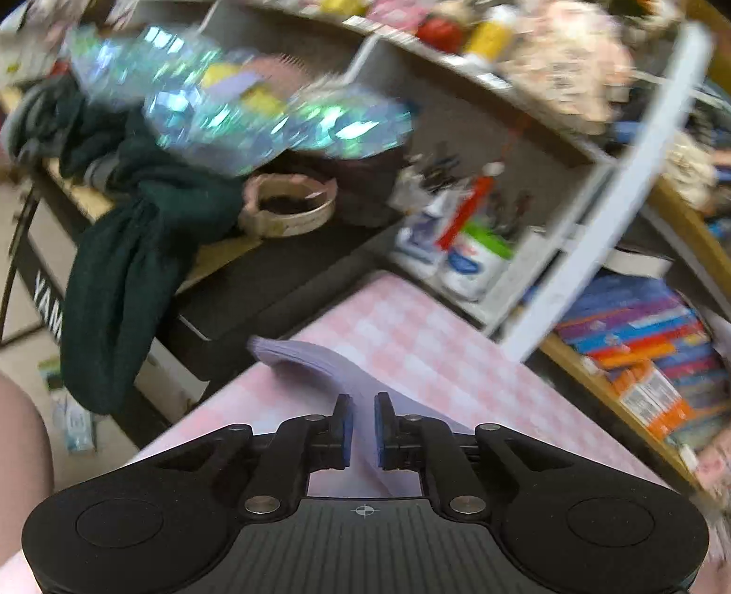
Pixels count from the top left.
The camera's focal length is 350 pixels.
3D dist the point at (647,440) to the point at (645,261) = 29.9 centimeters.
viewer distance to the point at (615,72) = 27.5 centimeters.
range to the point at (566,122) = 36.0 centimeters.
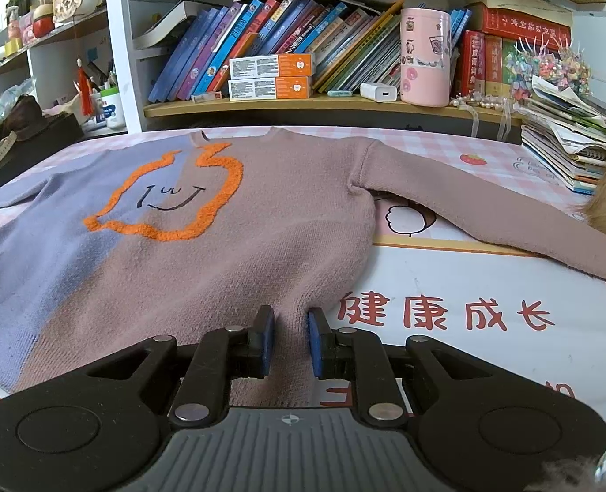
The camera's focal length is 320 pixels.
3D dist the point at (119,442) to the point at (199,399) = 1.9 centimeters.
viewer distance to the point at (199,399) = 5.9 centimeters.
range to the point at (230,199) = 27.8 centimeters.
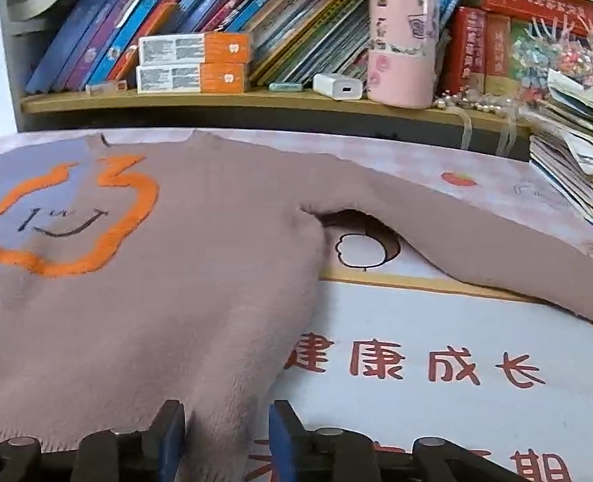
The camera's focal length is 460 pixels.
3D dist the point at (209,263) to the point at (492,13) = 60.6 centimeters.
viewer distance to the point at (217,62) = 56.3 centimeters.
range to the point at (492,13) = 58.8 centimeters.
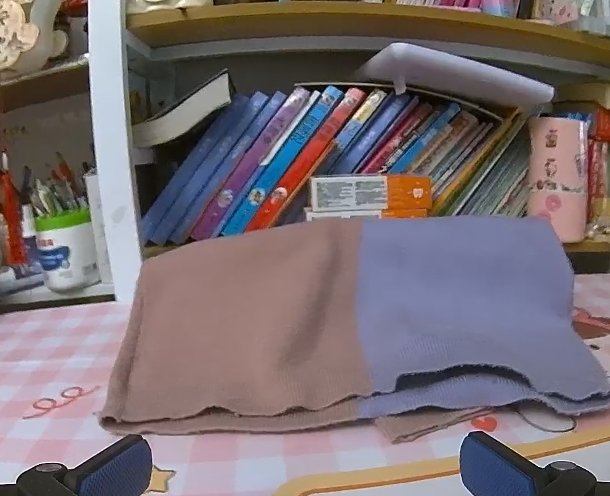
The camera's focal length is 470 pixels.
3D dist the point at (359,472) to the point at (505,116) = 53.8 centimeters.
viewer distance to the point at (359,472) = 21.7 centimeters.
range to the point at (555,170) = 54.6 centimeters.
